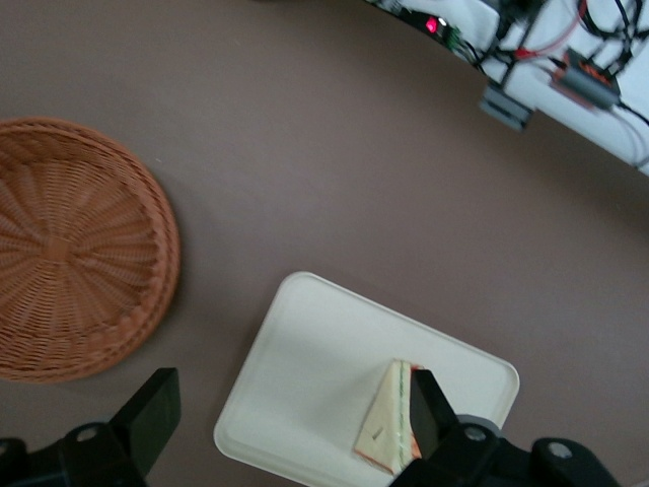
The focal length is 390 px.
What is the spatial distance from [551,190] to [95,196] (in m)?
0.614

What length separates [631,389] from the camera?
0.599 meters

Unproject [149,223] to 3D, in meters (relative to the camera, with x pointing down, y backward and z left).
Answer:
(-0.031, -0.484, 0.220)

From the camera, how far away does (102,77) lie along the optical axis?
0.483 meters

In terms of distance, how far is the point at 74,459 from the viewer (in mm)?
95

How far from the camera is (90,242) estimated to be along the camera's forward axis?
1.558 ft

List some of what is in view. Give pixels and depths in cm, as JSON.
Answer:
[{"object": "tray", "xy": [326, 366], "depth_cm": 53.1}, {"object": "sandwich", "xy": [386, 427], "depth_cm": 50.1}, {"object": "basket", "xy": [71, 253], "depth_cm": 47.2}]

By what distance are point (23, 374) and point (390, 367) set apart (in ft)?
1.435

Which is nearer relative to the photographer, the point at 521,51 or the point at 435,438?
the point at 435,438

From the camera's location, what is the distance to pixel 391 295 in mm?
543

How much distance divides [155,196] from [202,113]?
13.3 cm

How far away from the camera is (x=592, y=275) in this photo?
22.98 inches

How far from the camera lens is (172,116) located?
1.626 ft

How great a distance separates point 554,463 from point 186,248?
1.562 ft

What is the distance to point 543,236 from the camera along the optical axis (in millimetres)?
571

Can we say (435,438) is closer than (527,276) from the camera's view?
Yes

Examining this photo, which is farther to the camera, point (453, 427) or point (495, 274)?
point (495, 274)

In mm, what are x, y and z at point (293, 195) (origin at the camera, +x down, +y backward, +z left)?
(-71, -521, 45)
